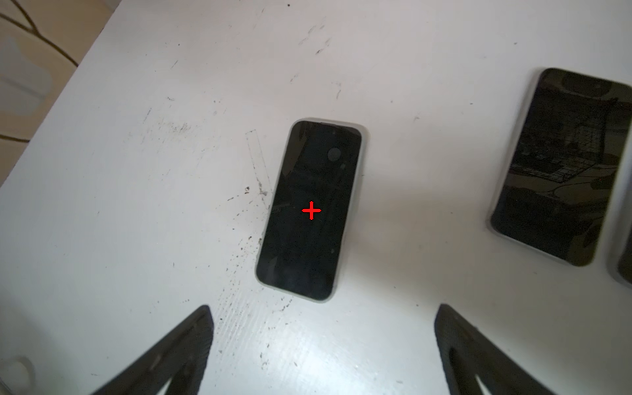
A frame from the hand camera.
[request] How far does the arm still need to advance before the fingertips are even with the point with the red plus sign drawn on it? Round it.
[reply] 11 cm or so.
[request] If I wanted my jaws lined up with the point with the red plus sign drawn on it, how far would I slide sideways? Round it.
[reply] From here, 1 cm left.
